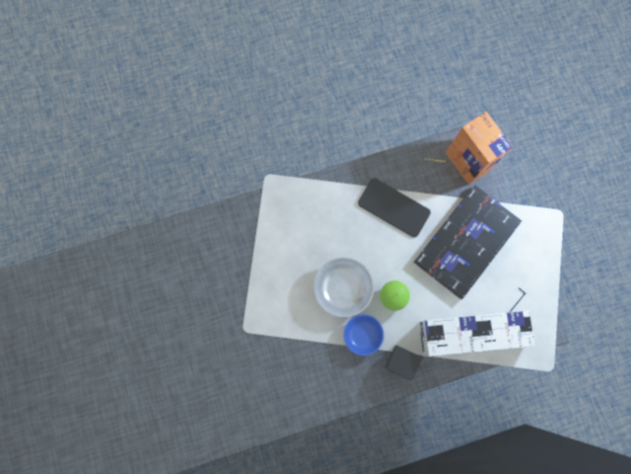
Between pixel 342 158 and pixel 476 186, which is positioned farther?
pixel 342 158

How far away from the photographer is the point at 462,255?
142.9 cm

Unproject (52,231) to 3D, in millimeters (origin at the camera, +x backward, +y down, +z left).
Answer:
(-2074, -17, 830)

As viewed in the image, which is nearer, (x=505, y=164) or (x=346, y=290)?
(x=346, y=290)

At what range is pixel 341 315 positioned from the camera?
1393 millimetres

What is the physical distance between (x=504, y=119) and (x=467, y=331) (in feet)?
3.38

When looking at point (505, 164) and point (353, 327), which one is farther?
point (505, 164)

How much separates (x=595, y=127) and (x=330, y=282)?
1223 mm

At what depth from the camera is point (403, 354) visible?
137.0cm

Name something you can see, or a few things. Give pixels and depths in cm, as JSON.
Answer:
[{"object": "box", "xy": [477, 147], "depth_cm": 132.0}, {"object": "block", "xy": [403, 362], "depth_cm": 136.7}]

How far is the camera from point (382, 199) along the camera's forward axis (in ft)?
4.81

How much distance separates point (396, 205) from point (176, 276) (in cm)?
51.0

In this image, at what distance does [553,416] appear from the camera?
6.507 feet

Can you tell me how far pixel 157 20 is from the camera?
2204mm

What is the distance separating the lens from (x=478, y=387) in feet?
6.55

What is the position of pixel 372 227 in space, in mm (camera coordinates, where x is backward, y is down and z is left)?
(-1462, -21, -126)

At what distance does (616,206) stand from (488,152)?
1.00 metres

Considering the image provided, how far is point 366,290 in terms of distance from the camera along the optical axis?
142.2 centimetres
